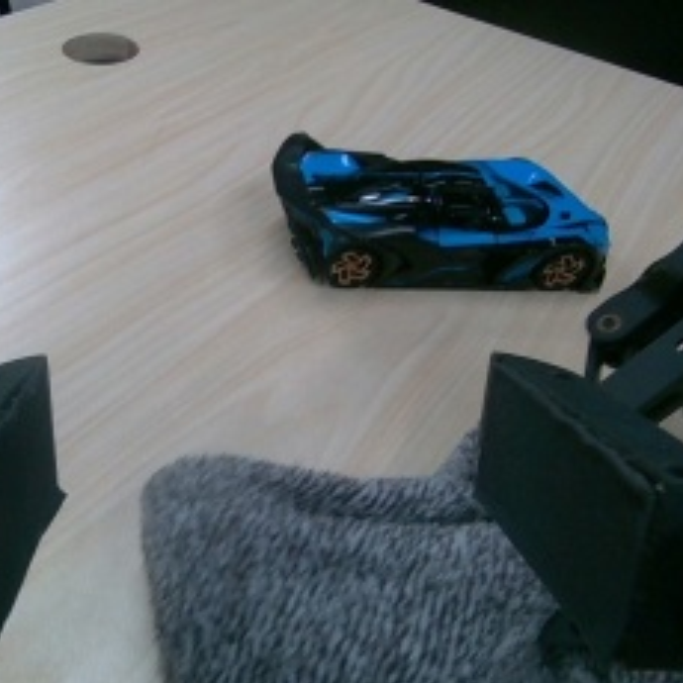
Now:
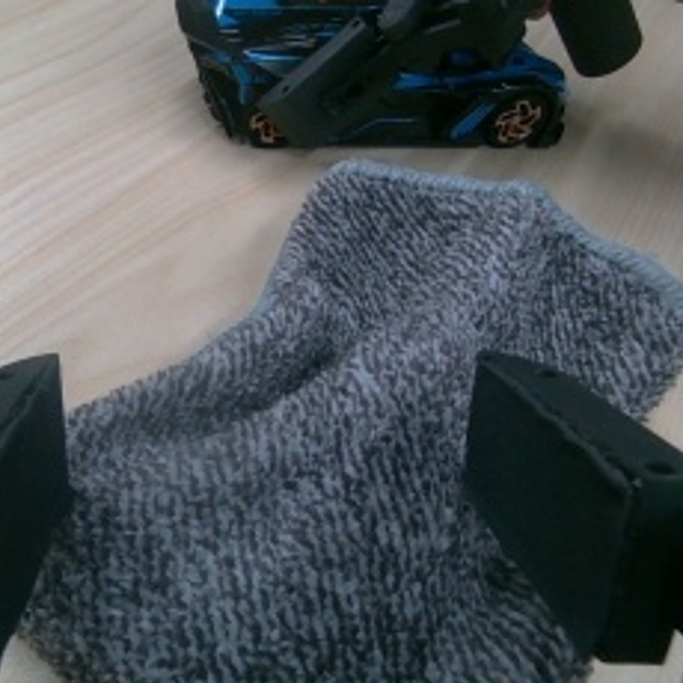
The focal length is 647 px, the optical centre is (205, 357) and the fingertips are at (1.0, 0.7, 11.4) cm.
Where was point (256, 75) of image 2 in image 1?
[339, 236]
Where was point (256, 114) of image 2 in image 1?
[336, 262]
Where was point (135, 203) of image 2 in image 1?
[234, 337]
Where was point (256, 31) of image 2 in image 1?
[338, 190]
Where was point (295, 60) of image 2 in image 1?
[370, 222]
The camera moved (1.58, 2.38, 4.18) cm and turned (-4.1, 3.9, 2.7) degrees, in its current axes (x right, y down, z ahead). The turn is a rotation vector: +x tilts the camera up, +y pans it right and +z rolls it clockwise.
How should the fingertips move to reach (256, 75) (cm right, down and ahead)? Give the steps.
In image 1: (339, 236)
Lens distortion: small
With the camera's turn undone = (339, 236) rotated by (4.1, -3.9, -2.7) degrees = (289, 184)
Disparity in y = 184 − 75 = 109 px
Pixels from centre = 184 − 357 = -173 px
Depth = (focal length × move down − pixels from centre × move ahead) / disparity = (647 × 2.38 − (-173) × 4.18) / 109 = (1539.86 − (-723.14)) / 109 = 2263 / 109 = 20.8 cm
Right of the camera = (x − centre x) × depth / focal length = (256 − 205) × 20.8 / 647 = 1.6 cm
Down from the camera = (y − centre y) × depth / focal length = (75 − 357) × 20.8 / 647 = -9.1 cm
Offset = (right, down, depth) − fingertips = (1.6, -9.1, 20.8) − (1.0, 0.7, 11.4) = (0.6, -9.8, 9.4) cm
Between the fingers? no
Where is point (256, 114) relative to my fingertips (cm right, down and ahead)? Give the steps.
In image 1: (336, 262)
Lens distortion: small
With the camera's turn undone = (336, 262) rotated by (4.1, -3.9, -2.7) degrees = (286, 210)
Disparity in y = 210 − 114 = 96 px
Pixels from centre = 210 − 357 = -147 px
Depth = (focal length × move down − pixels from centre × move ahead) / disparity = (647 × 2.38 − (-147) × 4.18) / 96 = (1539.86 − (-614.46)) / 96 = 2154.32 / 96 = 22.4 cm
Right of the camera = (x − centre x) × depth / focal length = (256 − 205) × 22.4 / 647 = 1.8 cm
Down from the camera = (y − centre y) × depth / focal length = (114 − 357) × 22.4 / 647 = -8.4 cm
Offset = (right, down, depth) − fingertips = (1.8, -8.4, 22.4) − (1.0, 0.7, 11.4) = (0.8, -9.1, 11.0) cm
Between the fingers? no
